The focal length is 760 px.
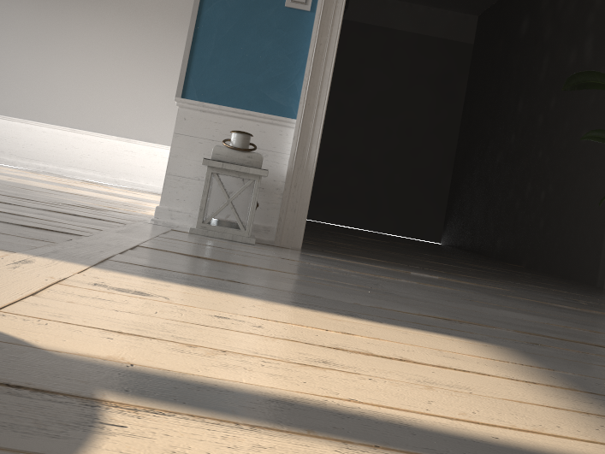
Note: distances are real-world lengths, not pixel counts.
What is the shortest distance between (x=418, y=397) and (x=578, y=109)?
5.60 metres

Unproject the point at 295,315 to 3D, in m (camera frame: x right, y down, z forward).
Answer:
(-0.01, 0.17, 1.51)

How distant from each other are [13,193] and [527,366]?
3.00m

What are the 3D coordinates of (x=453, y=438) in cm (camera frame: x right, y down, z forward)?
(16, 23, 85)

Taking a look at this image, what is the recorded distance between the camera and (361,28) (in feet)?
31.4

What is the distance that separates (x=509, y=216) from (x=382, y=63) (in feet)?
10.4

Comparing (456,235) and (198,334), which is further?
(456,235)

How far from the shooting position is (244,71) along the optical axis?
11.7ft

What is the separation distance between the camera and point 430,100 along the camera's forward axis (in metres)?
9.66

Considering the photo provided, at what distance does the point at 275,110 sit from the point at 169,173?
0.58 metres

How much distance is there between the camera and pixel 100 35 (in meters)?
9.35

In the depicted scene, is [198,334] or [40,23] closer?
[198,334]

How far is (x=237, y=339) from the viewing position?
117 cm

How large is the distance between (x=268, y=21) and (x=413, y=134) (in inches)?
249

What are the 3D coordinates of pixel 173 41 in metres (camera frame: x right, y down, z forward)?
(-1.64, -2.35, 9.42)

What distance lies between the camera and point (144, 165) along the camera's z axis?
31.1ft

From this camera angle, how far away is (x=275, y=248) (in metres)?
3.31

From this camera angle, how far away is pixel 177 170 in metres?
3.56

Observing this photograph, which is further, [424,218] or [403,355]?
[424,218]

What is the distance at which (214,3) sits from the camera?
3.53 metres

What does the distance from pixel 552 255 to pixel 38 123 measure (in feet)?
20.8

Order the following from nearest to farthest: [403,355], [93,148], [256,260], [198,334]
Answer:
[198,334], [403,355], [256,260], [93,148]

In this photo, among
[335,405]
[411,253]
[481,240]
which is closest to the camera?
[335,405]
